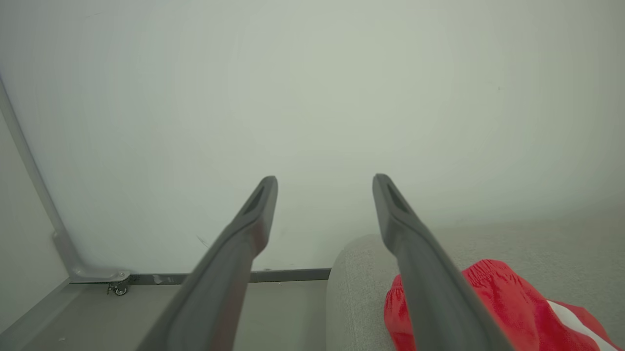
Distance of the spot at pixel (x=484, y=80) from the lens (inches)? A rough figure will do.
about 23 inches
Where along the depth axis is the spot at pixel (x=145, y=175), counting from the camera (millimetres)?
about 736 millimetres
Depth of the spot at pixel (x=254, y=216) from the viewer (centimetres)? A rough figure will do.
about 9 centimetres
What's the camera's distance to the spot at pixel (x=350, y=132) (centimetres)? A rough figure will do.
about 66 centimetres
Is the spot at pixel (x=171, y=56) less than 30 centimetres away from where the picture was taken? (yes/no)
no
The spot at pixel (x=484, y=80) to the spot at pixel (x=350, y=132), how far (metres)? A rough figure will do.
about 0.35 metres
